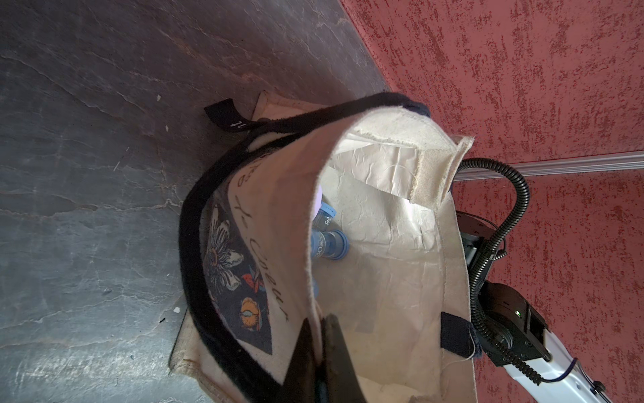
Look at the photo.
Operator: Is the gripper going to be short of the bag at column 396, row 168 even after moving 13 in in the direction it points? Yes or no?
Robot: No
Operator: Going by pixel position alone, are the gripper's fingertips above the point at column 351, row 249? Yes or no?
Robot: No.
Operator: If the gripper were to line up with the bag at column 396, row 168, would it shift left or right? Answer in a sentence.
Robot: The bag at column 396, row 168 is positioned to the gripper's right.
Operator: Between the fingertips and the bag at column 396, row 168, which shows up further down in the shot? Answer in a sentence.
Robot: The fingertips are further down in the shot.
